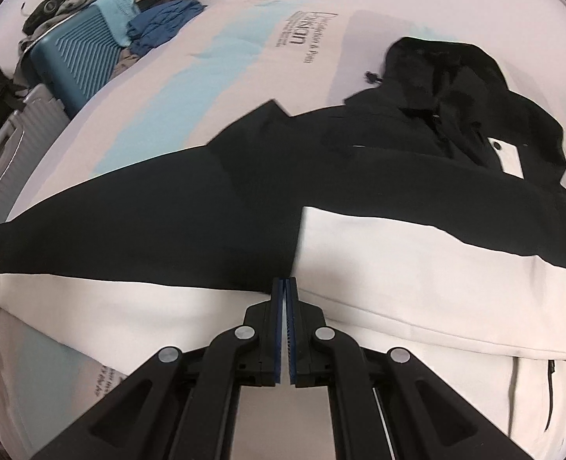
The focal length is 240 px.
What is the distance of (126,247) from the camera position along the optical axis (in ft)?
0.625

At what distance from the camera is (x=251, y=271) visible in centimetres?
16.5

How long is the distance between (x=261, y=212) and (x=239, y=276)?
0.053 m

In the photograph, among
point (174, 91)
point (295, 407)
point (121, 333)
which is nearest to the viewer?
point (295, 407)

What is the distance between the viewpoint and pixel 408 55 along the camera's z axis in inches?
10.80

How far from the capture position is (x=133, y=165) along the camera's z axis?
24.7 centimetres

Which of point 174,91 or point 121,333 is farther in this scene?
point 174,91

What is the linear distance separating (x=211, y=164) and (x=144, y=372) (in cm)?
19.8

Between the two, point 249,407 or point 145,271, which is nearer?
point 249,407

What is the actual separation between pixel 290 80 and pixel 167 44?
424mm

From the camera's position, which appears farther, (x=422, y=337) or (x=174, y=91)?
(x=174, y=91)

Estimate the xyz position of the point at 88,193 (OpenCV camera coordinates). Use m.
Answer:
(-0.251, -0.047, 0.232)

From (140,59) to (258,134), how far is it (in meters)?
0.549

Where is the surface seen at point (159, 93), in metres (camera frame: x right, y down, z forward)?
(-0.211, -0.231, 0.322)

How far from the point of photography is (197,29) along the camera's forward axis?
1.407 feet

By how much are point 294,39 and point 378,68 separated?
0.176m

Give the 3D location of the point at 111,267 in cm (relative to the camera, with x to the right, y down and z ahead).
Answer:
(-16.0, 3.5, 18.2)

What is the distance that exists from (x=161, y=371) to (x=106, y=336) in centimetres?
16.0

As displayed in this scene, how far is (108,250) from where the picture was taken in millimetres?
191

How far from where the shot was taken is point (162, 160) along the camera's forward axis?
0.241 metres

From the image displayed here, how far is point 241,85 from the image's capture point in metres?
0.309

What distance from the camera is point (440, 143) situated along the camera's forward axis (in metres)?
0.201

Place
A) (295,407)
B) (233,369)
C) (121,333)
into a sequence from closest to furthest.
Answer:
1. (233,369)
2. (295,407)
3. (121,333)
